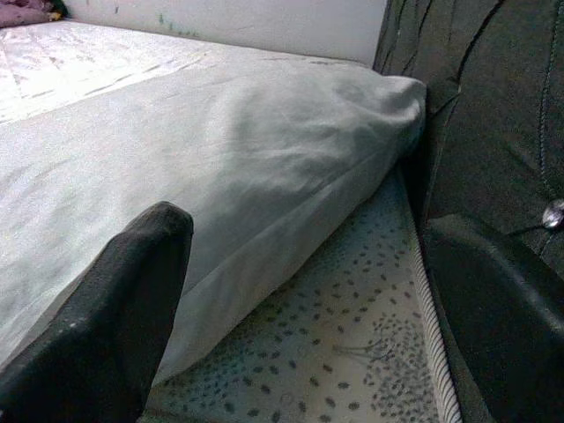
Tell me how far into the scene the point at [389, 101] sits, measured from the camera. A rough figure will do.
18 inches.
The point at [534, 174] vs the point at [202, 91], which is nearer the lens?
The point at [534, 174].
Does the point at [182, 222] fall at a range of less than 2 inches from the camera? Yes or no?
No.
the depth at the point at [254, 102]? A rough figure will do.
12 inches.
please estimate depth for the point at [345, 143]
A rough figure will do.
14 inches.
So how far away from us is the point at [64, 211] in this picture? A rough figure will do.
8 inches.
